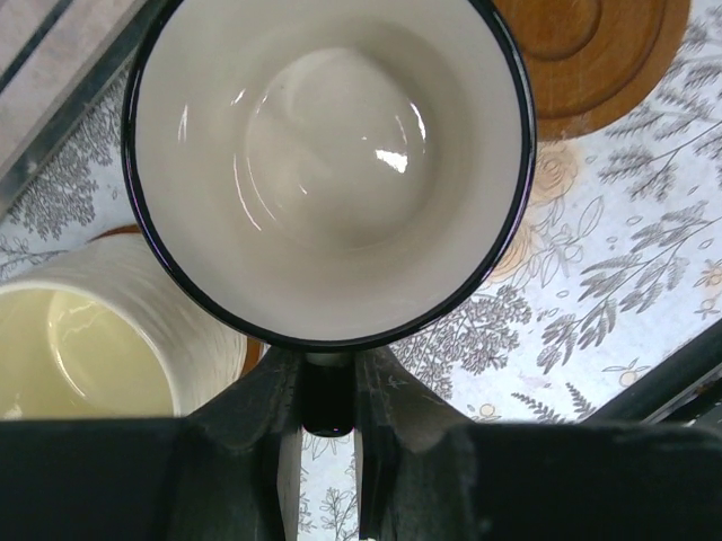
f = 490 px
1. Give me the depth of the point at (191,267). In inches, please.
4.3
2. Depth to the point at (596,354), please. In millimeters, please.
250
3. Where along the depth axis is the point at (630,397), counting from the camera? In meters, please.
0.254
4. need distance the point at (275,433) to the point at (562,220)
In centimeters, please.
20.8
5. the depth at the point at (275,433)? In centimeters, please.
6.6
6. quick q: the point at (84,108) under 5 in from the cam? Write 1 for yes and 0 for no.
0
